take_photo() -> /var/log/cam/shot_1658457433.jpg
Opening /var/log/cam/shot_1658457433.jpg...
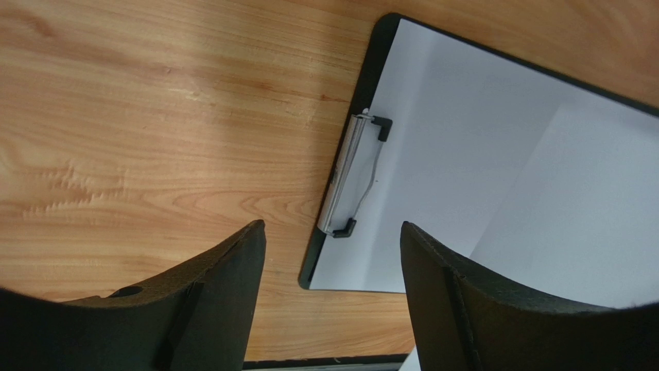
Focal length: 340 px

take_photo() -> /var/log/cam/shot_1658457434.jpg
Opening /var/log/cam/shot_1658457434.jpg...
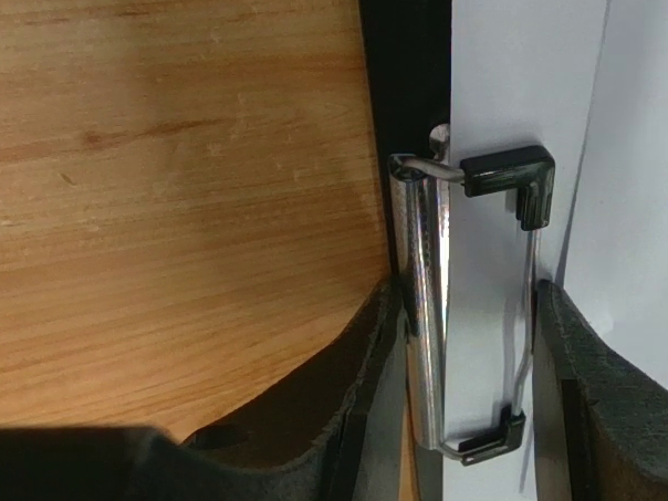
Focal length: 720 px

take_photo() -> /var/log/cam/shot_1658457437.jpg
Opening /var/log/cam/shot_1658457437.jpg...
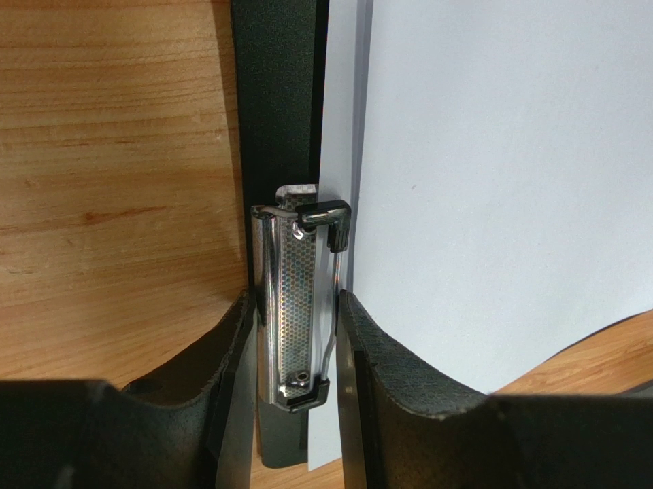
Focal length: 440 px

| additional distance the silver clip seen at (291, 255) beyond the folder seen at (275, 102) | 23 millimeters |
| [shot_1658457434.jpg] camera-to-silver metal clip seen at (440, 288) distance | 141 millimeters |
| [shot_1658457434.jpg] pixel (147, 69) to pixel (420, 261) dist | 58 millimeters |
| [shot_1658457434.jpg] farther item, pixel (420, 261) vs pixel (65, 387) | pixel (65, 387) |
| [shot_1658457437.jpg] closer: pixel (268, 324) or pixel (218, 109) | pixel (218, 109) |
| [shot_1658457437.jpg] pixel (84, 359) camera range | 135 millimeters |
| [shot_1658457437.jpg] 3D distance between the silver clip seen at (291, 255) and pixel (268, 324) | 31 millimeters |
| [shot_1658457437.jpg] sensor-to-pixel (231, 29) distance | 102 millimeters |
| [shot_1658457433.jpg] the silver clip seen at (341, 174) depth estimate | 239 millimeters |
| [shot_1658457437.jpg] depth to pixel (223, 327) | 107 millimeters |
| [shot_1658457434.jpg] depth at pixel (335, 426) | 79 millimeters |
